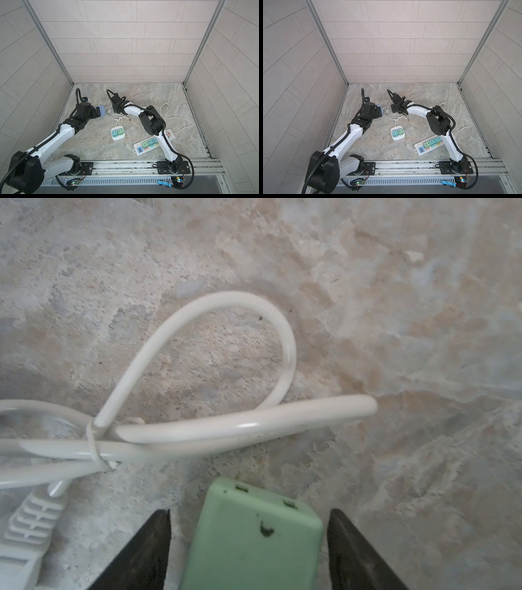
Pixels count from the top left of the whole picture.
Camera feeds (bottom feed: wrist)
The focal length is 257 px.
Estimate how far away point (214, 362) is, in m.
0.117
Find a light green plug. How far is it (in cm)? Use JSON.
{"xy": [253, 537], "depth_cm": 8.1}
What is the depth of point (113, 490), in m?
0.109
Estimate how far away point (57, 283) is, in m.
0.126
